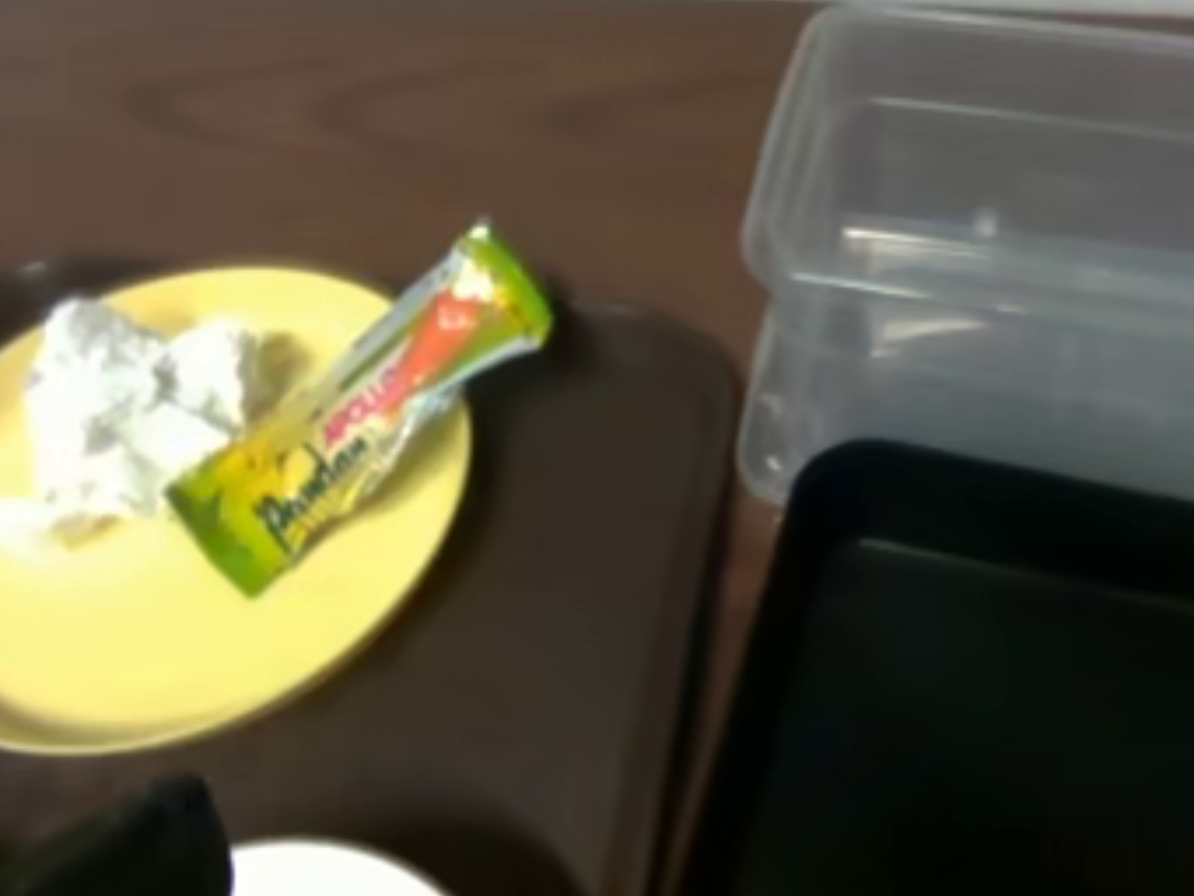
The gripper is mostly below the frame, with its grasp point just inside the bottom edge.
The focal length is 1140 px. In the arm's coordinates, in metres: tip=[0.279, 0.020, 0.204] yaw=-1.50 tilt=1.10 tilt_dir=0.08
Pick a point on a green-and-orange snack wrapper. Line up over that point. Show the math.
Green-and-orange snack wrapper: pixel (295, 474)
Where the gripper would land: below the image
Error right in the image ≈ -0.152 m
Error up in the image ≈ 0.185 m
Image right, in the arm's axes = (cos(yaw), sin(yaw)) = (cos(-1.50), sin(-1.50)) = (0.071, -0.997)
Image up, in the arm's axes = (-sin(yaw), cos(yaw)) = (0.997, 0.071)
Move = error right × image right + error up × image up = -0.152 × (0.071, -0.997) + 0.185 × (0.997, 0.071) = (0.174, 0.165) m
Target = tip + move = (0.279, 0.020) + (0.174, 0.165) = (0.453, 0.185) m
Distance to move = √(0.174² + 0.165²) = 0.240 m
Lined up before the move (within 0.02 m)? 0.240 ≥ 0.02, so no
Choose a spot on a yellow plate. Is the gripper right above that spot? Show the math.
Yellow plate: pixel (92, 649)
Where the gripper would land: below the image
Error right in the image ≈ -0.205 m
Error up in the image ≈ 0.132 m
Image right, in the arm's axes = (cos(yaw), sin(yaw)) = (cos(-1.50), sin(-1.50)) = (0.071, -0.997)
Image up, in the arm's axes = (-sin(yaw), cos(yaw)) = (0.997, 0.071)
Move = error right × image right + error up × image up = -0.205 × (0.071, -0.997) + 0.132 × (0.997, 0.071) = (0.117, 0.214) m
Target = tip + move = (0.279, 0.020) + (0.117, 0.214) = (0.396, 0.234) m
Distance to move = √(0.117² + 0.214²) = 0.244 m
Lined up (within 0.02 m)? 0.244 ≥ 0.02, so no
